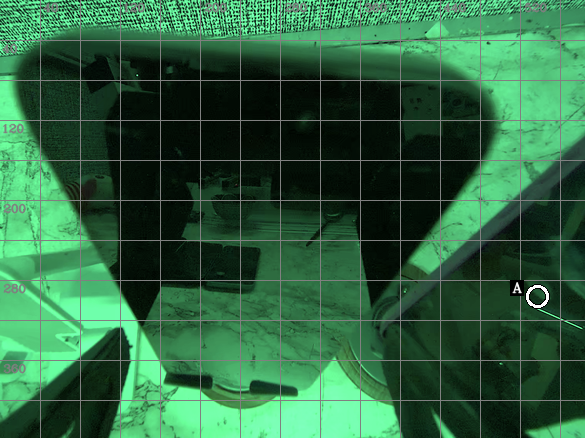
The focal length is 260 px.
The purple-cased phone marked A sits 4.0 inches from the gripper's fingertips.
